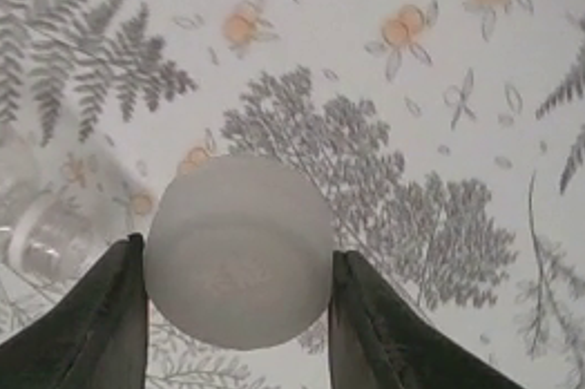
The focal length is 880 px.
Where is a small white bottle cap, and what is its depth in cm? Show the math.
Location: (240, 235)
Opposite edges: (240, 157), (240, 349)
Span in pixels = 349 - 157 = 192 px
Physical span ≈ 3.2 cm
Depth = focal length × physical span / span in pixels = 880 × 3.2 / 192 = 14.7 cm
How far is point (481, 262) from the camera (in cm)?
31.9
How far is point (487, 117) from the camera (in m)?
0.318
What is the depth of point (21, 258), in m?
0.354
